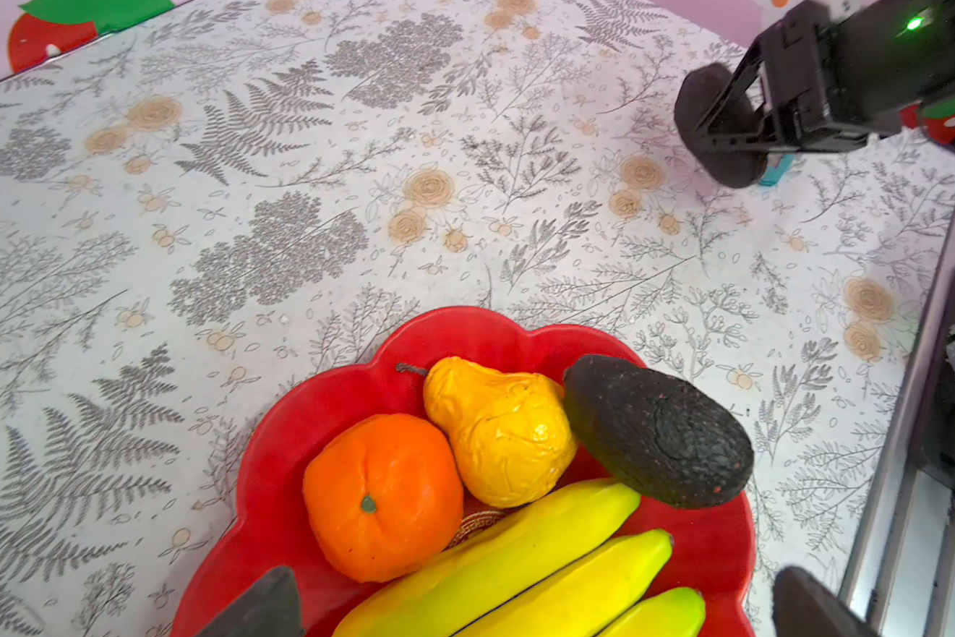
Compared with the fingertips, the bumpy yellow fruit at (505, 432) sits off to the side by 1.6 centimetres left.
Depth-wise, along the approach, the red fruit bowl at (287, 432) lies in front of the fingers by 12.9 centimetres.
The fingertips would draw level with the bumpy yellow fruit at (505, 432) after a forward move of 11.6 centimetres.
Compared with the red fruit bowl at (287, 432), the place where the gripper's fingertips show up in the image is lower.
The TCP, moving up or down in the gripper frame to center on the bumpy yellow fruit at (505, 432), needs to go 6.1 centimetres down.
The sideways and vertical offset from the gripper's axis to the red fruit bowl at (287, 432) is 12.4 centimetres left and 7.0 centimetres down.
